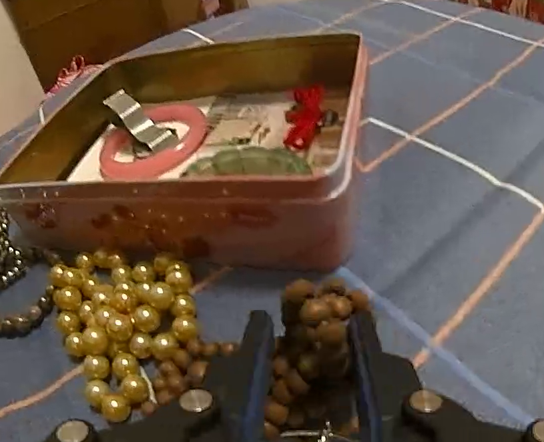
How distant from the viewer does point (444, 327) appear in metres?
0.138

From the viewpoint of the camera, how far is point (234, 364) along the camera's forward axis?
0.300 ft

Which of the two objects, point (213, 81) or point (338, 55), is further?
point (213, 81)

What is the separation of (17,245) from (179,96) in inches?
6.51

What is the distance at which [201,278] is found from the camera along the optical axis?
0.591 feet

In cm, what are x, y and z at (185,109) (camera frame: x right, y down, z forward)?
(-6.3, -7.9, 28.0)

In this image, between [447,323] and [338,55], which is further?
[338,55]

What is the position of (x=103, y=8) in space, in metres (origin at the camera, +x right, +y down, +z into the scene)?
(-0.542, -0.661, 1.082)

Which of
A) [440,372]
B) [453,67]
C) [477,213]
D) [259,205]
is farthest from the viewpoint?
[453,67]

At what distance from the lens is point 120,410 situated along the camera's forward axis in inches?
5.28

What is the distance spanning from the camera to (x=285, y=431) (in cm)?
11.9

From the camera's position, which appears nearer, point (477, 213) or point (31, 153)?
point (477, 213)

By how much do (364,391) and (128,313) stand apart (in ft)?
0.377

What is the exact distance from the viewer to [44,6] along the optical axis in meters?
1.069

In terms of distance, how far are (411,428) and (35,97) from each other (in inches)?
61.91

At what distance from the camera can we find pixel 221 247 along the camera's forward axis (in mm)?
175

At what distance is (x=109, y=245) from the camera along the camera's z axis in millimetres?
195

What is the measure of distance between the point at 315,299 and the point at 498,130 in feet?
0.565

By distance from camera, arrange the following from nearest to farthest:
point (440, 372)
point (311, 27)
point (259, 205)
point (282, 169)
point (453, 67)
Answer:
point (440, 372) < point (259, 205) < point (282, 169) < point (453, 67) < point (311, 27)

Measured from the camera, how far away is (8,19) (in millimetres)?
1069

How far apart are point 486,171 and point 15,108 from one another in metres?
1.436

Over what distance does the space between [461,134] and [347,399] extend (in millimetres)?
168

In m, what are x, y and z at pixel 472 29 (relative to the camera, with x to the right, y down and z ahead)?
(0.181, -0.178, 0.314)
